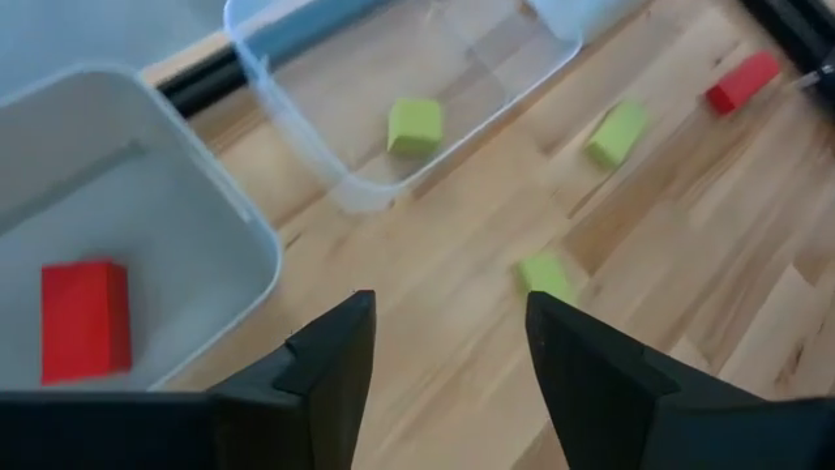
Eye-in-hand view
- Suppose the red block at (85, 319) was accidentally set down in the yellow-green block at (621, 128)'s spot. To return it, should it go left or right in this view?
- Left.
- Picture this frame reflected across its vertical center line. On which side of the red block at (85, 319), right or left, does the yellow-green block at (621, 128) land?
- Left.
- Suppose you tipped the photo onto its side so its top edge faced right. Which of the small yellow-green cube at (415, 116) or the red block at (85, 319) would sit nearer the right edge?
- The small yellow-green cube.
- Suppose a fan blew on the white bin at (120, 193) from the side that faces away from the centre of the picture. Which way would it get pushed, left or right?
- Right.
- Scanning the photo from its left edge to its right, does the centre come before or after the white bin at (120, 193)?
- After.
